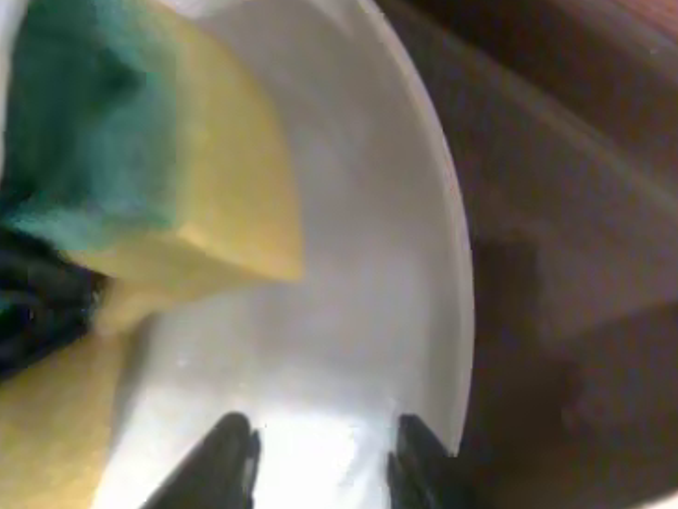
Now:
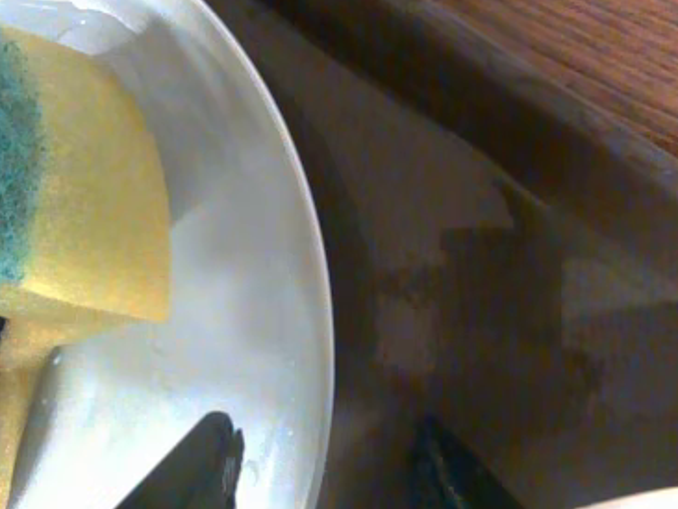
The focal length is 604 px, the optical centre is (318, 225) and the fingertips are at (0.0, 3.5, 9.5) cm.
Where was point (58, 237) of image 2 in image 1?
[208, 184]
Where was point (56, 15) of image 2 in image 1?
out of view
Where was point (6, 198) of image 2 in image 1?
[157, 142]
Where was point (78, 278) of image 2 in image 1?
[225, 227]
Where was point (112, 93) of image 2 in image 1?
[227, 55]
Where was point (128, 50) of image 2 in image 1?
[232, 17]
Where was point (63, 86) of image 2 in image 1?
[189, 40]
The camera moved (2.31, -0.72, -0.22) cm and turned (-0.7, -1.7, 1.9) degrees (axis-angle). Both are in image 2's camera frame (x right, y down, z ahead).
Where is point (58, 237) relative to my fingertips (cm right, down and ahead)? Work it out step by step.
In image 1: (208, 184)
Lens distortion: small
Without the rotation = (208, 184) rotated by (0.7, 1.7, -1.9) degrees = (225, 180)
Disparity in x = 225 − 58 = 167 px
Pixels from centre = 225 − 318 = -93 px
Depth = (focal length × move right − pixels from centre × move ahead) / disparity = (604 × 2.31 − (-93) × (-0.22)) / 167 = (1395.24 − 20.46) / 167 = 1374.78 / 167 = 8.2 cm
Right of the camera = (x − centre x) × depth / focal length = (58 − 318) × 8.2 / 604 = -3.5 cm
Down from the camera = (y − centre y) × depth / focal length = (237 − 225) × 8.2 / 604 = 0.2 cm
From the fingertips = (right, down, depth) − fingertips = (-3.5, 0.2, 8.2) − (0.0, 3.5, 9.5) = (-3.5, -3.3, -1.3) cm
Between the fingers? no
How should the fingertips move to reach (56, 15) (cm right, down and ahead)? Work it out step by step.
In image 1: out of view, so can't triangulate
Depth ≈ 13.7 cm
Right of the camera = (x − centre x) × depth / focal length = (56 − 318) × 13.7 / 604 = -5.9 cm
Down from the camera = (y − centre y) × depth / focal length = (15 − 225) × 13.7 / 604 = -4.8 cm
From the fingertips = (right, down, depth) − fingertips = (-5.9, -4.8, 13.7) − (0.0, 3.5, 9.5) = (-5.9, -8.3, 4.2) cm
Between the fingers? no
